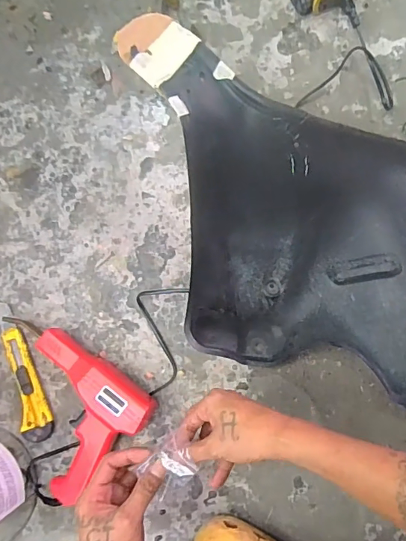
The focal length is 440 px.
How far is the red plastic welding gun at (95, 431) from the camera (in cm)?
54.6
